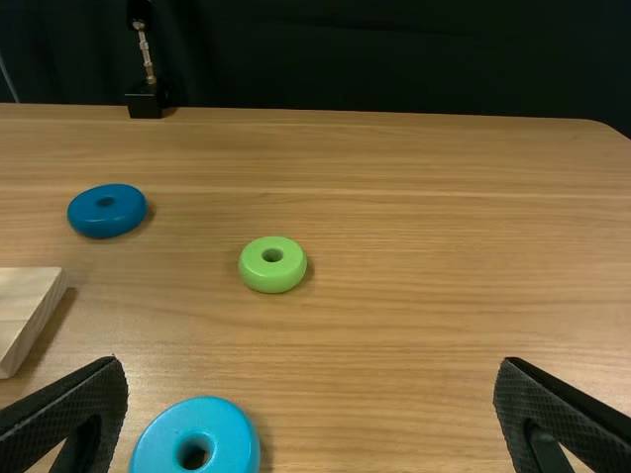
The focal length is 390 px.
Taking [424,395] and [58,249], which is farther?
[58,249]

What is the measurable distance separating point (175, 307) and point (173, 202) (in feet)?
0.463

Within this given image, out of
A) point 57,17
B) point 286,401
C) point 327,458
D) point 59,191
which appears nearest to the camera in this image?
point 327,458

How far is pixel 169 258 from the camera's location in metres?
0.322

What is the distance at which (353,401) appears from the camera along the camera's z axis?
23.2 centimetres

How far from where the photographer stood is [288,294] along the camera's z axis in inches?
11.66

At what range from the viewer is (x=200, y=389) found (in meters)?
0.233

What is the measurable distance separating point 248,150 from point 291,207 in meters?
0.132

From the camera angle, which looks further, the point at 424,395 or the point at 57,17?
the point at 57,17

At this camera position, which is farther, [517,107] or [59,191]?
[517,107]

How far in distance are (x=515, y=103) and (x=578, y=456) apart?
0.751 meters

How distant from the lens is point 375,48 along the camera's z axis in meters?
0.641

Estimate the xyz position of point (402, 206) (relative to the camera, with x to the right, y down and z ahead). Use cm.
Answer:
(8.9, -3.1, 39.5)

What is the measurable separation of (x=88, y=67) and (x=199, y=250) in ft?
1.739

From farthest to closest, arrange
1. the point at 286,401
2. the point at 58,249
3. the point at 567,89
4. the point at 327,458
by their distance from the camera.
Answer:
1. the point at 567,89
2. the point at 58,249
3. the point at 286,401
4. the point at 327,458

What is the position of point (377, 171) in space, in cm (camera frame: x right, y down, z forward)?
(7.2, -7.5, 44.9)

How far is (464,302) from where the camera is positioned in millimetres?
297

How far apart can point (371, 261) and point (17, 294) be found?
0.865 ft

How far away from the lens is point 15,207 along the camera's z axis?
37.0 centimetres

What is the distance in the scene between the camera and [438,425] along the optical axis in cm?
22.2

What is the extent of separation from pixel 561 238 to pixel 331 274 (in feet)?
0.739

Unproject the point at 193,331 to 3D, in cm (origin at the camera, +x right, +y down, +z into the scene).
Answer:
(-8.5, 6.7, 26.6)

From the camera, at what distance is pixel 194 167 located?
44.1 centimetres
